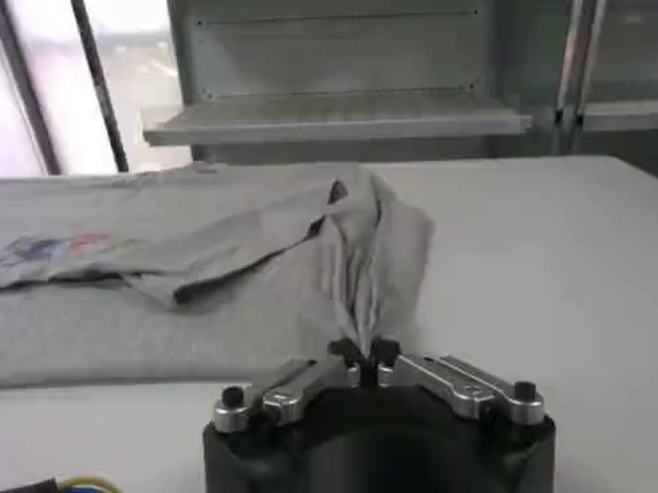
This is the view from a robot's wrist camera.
Q: Quick one: depth of the surface at (0, 170) in mm?
A: approx. 1854 millimetres
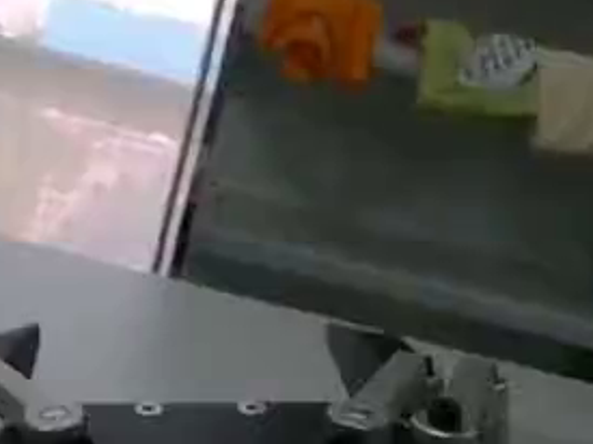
Q: Quick one: depth of the surface at (85, 380) in mm?
A: approx. 397 millimetres
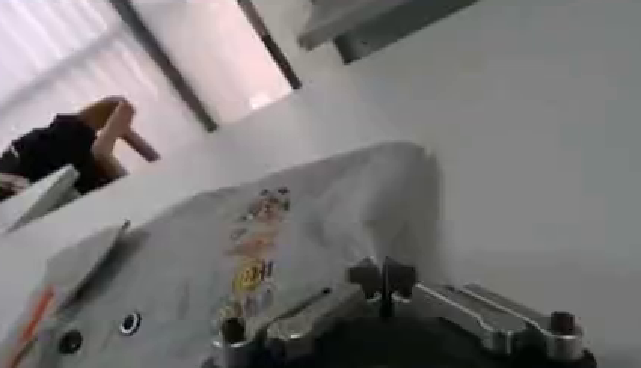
Q: Quick one: depth of the surface at (528, 222) in mm?
A: approx. 218 millimetres
